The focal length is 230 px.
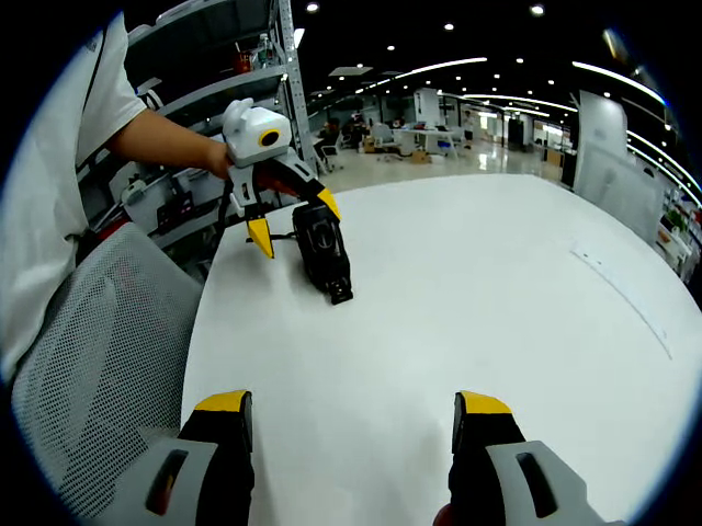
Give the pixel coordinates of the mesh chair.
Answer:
[99,351]

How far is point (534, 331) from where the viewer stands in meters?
0.174

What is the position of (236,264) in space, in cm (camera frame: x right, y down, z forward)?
(-20.0, -2.3, 36.1)

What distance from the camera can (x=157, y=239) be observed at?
3.103 ft

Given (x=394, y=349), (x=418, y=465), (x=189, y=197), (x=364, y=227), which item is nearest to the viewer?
(x=418, y=465)

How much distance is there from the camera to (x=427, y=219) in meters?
0.402

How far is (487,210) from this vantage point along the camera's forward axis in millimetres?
417

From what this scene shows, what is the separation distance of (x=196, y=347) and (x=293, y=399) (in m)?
0.145

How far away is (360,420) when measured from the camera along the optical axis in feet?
0.468

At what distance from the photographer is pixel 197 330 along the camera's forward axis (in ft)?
0.791

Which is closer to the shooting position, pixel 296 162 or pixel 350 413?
pixel 350 413

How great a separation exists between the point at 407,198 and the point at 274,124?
0.355m

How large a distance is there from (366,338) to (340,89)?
640.9cm

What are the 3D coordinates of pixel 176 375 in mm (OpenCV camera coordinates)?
(-209, 115, 197)

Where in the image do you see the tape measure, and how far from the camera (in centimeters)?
(325, 255), 25.0 centimeters

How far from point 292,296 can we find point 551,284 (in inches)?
13.07

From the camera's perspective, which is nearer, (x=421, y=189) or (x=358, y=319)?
(x=358, y=319)

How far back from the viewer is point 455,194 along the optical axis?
50.9 cm

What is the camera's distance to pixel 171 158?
24.3 centimetres
